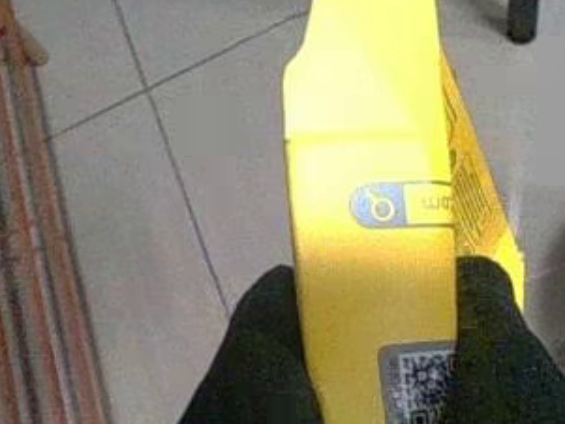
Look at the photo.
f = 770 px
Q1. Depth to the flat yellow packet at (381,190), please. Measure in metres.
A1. 0.082

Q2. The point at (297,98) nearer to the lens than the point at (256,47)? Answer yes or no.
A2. Yes

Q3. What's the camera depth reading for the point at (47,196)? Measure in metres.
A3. 0.821

